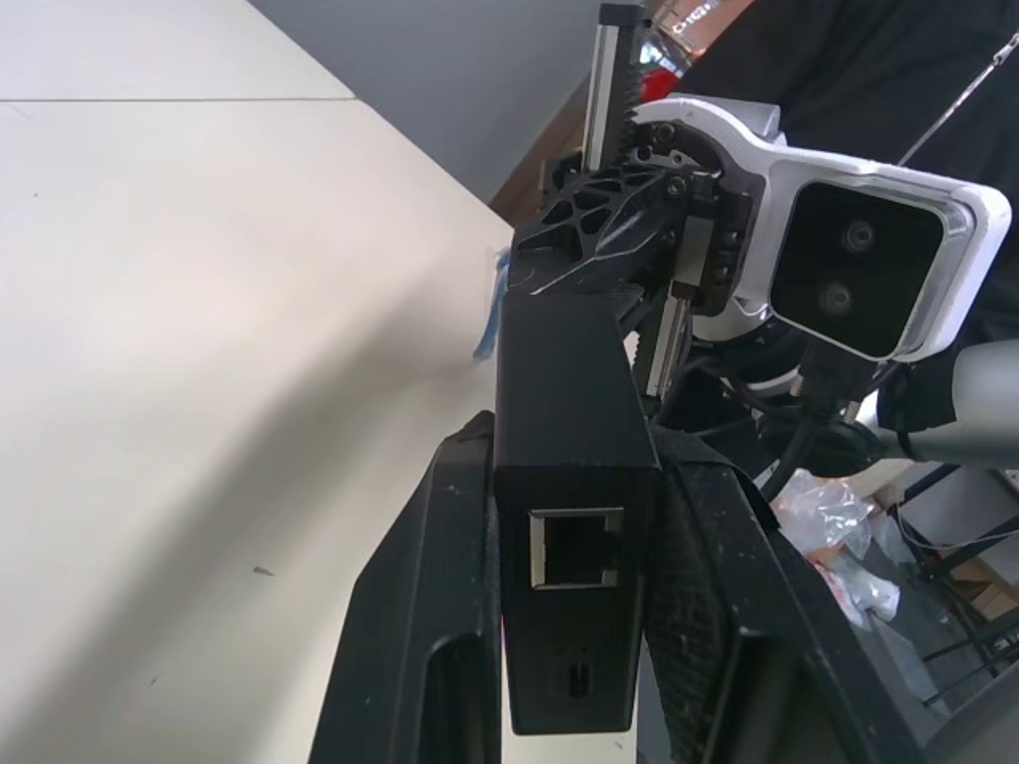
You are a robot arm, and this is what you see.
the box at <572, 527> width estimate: 2 centimetres
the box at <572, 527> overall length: 7 centimetres
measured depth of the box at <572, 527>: 7 centimetres
